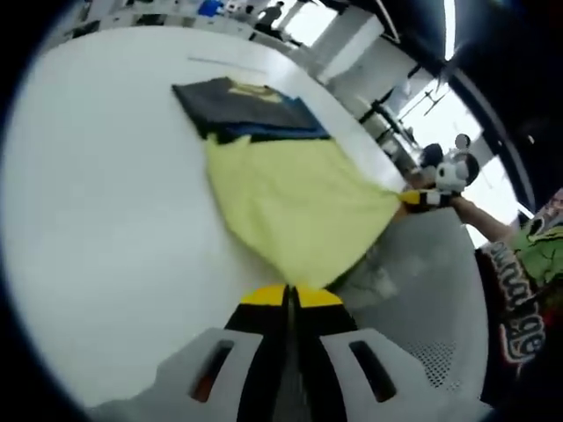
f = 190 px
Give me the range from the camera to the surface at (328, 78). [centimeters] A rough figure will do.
That's 352 centimeters.
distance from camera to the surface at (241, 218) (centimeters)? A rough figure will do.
It's roughly 18 centimeters from the lens.
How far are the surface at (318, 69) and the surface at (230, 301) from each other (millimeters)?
My estimate is 4330 millimeters.
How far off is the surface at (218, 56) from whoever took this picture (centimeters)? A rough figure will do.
About 41 centimeters from the camera.
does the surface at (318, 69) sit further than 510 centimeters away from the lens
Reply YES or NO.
NO
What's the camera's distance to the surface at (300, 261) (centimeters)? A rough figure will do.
Somewhere near 18 centimeters.
